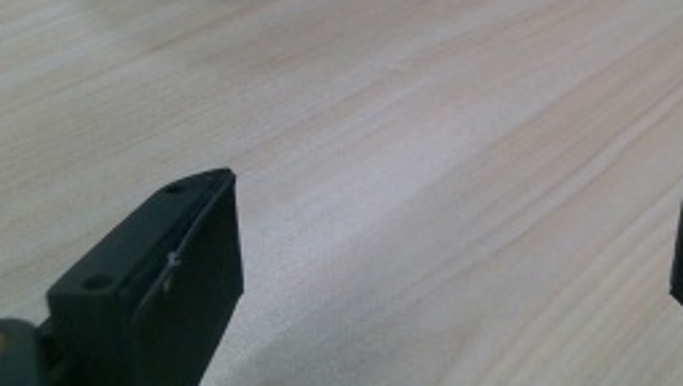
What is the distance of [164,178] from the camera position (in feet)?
0.532

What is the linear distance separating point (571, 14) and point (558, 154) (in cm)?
6.5

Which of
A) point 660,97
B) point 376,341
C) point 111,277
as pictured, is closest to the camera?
point 111,277

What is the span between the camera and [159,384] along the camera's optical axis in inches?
2.94

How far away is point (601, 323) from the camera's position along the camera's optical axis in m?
0.153

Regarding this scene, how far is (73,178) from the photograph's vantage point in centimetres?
16.0

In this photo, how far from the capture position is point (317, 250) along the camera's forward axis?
0.156 m

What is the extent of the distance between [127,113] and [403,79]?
83 millimetres

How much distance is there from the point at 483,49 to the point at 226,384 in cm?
13.2

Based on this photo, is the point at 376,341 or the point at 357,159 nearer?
the point at 376,341

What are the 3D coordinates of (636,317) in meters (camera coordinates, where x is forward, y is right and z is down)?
(0.154, 0.081, 0.034)

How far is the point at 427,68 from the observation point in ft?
0.618

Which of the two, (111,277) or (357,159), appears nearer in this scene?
(111,277)

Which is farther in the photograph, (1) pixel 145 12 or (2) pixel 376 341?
(1) pixel 145 12

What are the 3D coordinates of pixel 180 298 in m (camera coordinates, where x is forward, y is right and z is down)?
(0.080, -0.021, 0.014)

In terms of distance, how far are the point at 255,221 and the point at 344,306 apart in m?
0.033

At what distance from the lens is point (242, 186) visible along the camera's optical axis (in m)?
0.163

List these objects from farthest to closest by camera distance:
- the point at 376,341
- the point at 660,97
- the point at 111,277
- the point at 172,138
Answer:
the point at 660,97 → the point at 172,138 → the point at 376,341 → the point at 111,277

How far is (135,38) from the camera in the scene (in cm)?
18.3

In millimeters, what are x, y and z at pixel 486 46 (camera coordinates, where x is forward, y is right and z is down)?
(196, 50, -51)

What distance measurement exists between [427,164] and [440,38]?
51 millimetres

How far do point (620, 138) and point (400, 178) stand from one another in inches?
3.03

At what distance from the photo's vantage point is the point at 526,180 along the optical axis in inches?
6.76
